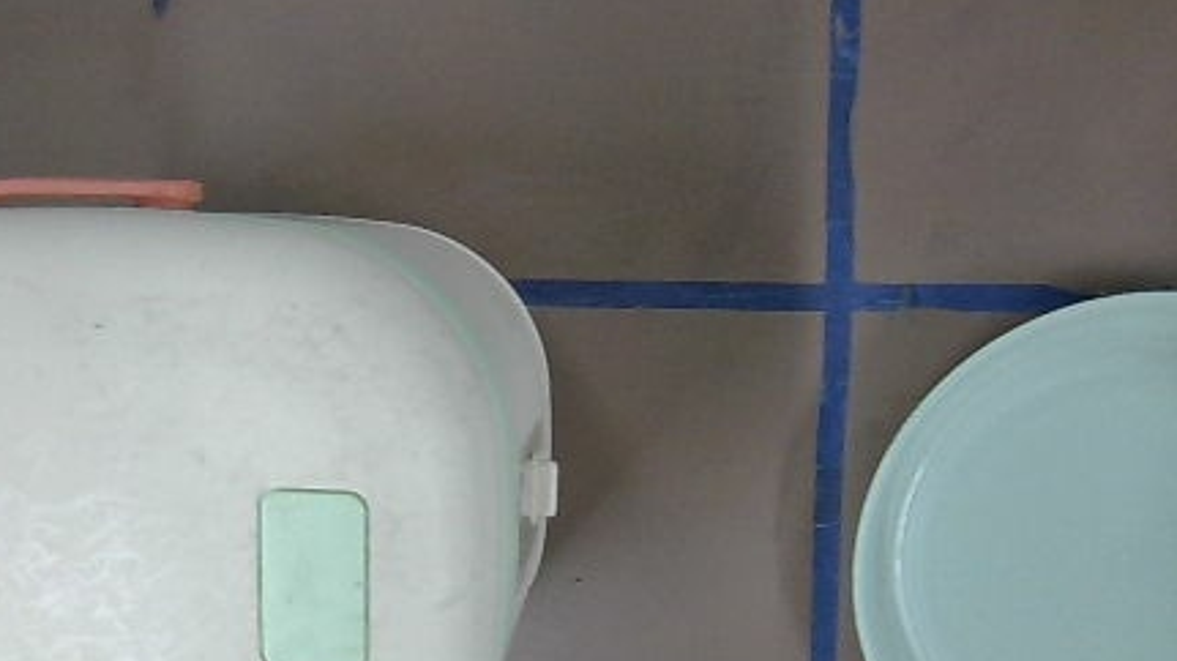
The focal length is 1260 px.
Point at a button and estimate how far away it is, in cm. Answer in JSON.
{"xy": [312, 531], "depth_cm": 29.4}
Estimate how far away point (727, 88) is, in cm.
44.7
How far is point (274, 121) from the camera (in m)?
0.46
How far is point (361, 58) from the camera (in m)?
0.46
